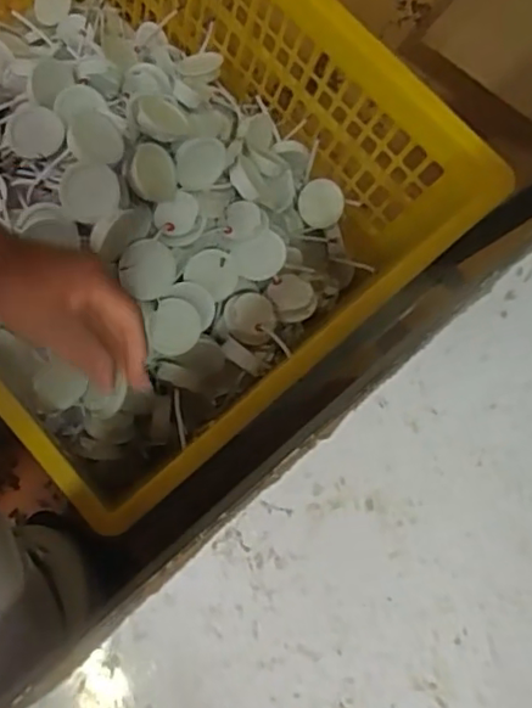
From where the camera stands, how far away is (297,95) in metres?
1.02

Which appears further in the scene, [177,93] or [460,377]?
[177,93]

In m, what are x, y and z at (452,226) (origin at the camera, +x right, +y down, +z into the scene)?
(0.200, -0.149, 0.853)

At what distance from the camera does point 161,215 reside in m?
0.83

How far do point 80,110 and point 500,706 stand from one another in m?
0.72

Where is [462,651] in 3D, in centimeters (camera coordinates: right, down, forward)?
(10.1, 16.4, 41.8)

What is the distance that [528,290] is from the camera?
0.47 meters

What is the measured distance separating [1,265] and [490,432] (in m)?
0.31

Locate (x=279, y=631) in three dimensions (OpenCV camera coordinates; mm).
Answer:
(2, 154, 398)

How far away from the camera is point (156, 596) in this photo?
1.268 feet

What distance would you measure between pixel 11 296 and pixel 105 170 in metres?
0.40

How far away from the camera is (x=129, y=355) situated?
431mm

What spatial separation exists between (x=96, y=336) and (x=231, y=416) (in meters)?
0.34

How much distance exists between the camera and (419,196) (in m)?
0.98

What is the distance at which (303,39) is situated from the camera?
915mm

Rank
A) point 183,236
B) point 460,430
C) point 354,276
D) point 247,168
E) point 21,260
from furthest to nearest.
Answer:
point 354,276, point 247,168, point 183,236, point 460,430, point 21,260

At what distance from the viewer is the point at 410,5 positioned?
135.0cm

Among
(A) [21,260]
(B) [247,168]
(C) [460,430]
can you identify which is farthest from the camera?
(B) [247,168]

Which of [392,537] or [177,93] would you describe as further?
[177,93]

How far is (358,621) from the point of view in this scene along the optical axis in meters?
0.41

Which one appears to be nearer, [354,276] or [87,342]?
[87,342]

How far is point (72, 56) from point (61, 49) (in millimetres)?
34

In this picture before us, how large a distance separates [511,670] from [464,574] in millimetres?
54
